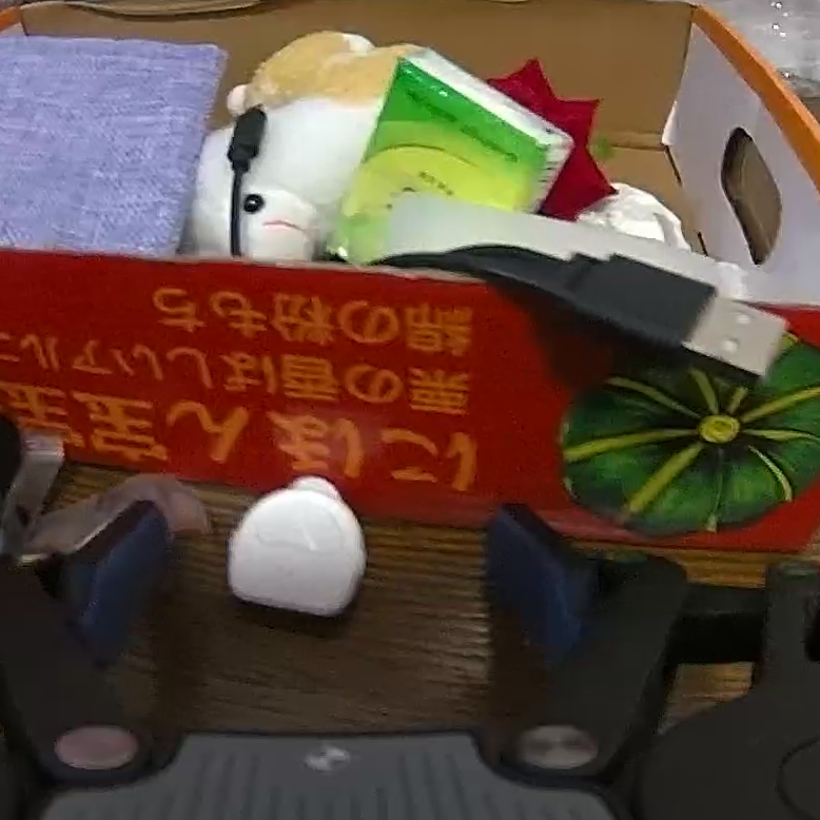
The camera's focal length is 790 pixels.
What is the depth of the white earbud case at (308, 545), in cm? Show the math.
Real span ≈ 2.9 cm
Edge pixels: (231, 533), (366, 555)
Span in pixels = √((366 − 231)² + (555 − 533)²) = 137 px
Depth = focal length × real span ÷ span in pixels = 790 × 2.9 ÷ 137 = 16.7 cm
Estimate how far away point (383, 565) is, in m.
0.169
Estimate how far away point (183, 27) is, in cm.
34.9
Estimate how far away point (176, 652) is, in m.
0.154
